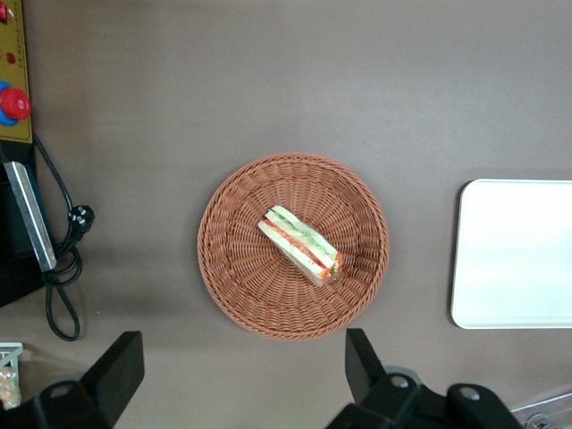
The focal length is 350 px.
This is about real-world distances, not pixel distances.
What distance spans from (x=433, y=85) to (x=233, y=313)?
0.487 metres

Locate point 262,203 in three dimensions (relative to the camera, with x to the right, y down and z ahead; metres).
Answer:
(-0.042, -0.026, 0.562)

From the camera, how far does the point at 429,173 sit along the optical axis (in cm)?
58.2

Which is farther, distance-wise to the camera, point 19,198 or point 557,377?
point 557,377

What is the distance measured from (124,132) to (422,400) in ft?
1.875

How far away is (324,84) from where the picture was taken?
21.82 inches

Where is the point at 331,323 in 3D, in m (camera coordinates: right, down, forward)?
(0.068, 0.167, 0.552)

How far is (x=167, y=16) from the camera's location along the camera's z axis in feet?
1.738

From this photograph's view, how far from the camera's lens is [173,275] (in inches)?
22.93

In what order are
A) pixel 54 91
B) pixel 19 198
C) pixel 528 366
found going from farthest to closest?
pixel 528 366
pixel 54 91
pixel 19 198

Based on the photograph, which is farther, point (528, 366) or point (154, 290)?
point (528, 366)

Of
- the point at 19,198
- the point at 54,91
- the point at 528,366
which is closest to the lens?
the point at 19,198

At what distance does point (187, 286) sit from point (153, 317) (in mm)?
81

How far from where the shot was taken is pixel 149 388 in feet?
1.988

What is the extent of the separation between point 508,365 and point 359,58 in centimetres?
60.7

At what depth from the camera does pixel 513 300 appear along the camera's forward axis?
0.615 m

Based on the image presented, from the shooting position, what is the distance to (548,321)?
2.048ft

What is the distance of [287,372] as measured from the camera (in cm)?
61.5

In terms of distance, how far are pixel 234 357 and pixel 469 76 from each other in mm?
619

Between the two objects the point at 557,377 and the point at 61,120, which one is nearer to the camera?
the point at 61,120

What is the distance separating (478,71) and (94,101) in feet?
2.031

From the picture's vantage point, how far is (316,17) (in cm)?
54.1

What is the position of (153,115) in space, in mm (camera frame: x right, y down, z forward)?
(-214, -164, 548)
